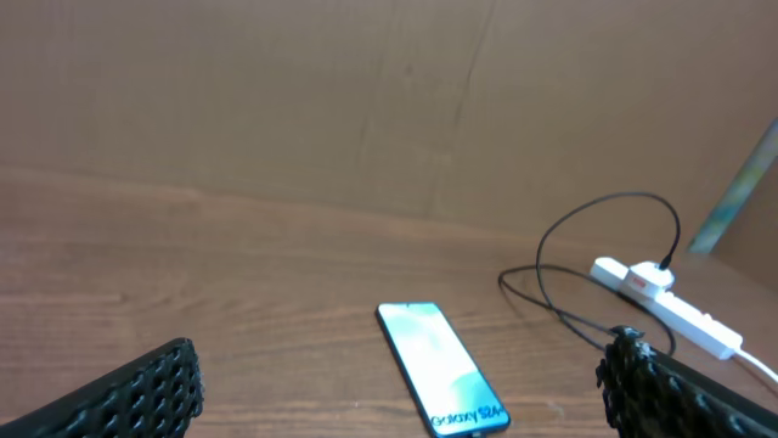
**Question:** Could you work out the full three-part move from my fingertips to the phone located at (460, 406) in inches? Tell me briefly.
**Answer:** Go 2.3 inches to the right, 8.3 inches down and 6.1 inches forward.

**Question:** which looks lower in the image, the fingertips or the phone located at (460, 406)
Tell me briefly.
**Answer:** In the image, the phone located at (460, 406) appears lower than the fingertips.

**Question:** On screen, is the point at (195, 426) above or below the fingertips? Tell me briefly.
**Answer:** The point at (195, 426) appears below the fingertips in the image.

